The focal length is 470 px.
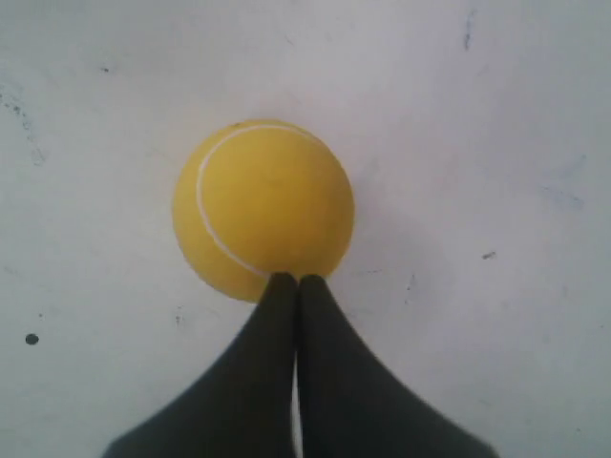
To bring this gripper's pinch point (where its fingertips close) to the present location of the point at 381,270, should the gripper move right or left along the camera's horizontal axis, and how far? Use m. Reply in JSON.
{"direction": "right", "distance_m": 0.035}

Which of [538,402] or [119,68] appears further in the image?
[538,402]

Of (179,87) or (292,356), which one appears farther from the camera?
(179,87)

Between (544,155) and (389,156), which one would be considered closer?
(389,156)

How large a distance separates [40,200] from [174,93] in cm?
6.0

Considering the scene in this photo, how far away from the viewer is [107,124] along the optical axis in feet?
0.548

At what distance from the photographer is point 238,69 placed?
0.176m

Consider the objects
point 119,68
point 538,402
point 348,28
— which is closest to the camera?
point 119,68

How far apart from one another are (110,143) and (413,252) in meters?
0.134

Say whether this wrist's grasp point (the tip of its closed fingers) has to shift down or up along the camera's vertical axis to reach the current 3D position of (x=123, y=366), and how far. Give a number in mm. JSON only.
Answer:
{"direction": "down", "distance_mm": 30}

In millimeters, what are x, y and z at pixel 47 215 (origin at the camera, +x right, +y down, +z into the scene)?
(-90, 2, 167)

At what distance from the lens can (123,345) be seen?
0.602ft

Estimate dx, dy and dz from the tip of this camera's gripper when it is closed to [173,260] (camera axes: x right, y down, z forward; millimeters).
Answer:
(-50, -12, 63)

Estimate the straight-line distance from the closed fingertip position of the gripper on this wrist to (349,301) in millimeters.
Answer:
92

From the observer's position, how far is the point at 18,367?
174 millimetres

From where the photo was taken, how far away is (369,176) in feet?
0.657

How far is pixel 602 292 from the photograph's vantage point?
251mm

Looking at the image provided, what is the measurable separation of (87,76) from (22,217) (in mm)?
54

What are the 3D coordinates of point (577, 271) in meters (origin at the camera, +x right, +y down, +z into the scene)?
(0.140, 0.032, 0.243)

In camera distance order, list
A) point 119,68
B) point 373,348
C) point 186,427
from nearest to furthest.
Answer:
point 186,427
point 119,68
point 373,348

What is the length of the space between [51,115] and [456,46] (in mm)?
160

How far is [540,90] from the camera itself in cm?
21.7

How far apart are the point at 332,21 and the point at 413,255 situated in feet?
0.348

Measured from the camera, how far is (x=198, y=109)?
6.89 inches

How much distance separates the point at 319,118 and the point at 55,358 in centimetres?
13.5

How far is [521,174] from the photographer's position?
0.222 meters

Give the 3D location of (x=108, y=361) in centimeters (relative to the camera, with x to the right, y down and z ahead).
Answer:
(-7.6, 5.9, 18.3)
